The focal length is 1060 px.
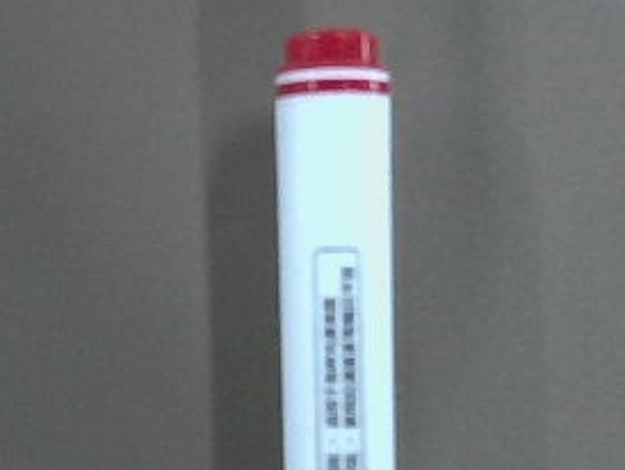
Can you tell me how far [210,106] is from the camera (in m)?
0.18

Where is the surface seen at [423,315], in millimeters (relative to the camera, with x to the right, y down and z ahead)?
(19, 14, 187)

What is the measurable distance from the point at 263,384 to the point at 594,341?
5.9 centimetres

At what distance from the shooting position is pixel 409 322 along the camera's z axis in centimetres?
18.7

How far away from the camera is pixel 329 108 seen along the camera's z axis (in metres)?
0.15

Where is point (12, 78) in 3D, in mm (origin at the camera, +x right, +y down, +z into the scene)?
(-52, -27, 181)

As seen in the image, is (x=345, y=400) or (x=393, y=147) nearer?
(x=345, y=400)

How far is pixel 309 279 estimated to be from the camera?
0.484 ft

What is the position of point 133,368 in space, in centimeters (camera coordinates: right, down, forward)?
(-3.1, 2.3, 18.4)

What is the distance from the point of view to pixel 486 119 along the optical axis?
188mm

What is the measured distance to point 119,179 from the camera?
7.21 inches

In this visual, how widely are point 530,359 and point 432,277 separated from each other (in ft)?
0.07

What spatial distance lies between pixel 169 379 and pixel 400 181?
53mm

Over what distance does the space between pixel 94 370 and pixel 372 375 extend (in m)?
0.06

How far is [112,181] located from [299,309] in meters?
0.05

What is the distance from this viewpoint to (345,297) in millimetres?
147

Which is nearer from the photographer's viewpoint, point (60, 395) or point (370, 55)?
point (370, 55)

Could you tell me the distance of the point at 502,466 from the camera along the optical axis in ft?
0.62

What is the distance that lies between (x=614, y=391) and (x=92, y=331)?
93 mm

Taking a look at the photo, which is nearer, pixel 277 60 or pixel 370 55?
pixel 370 55

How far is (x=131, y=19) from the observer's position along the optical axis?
0.18 m
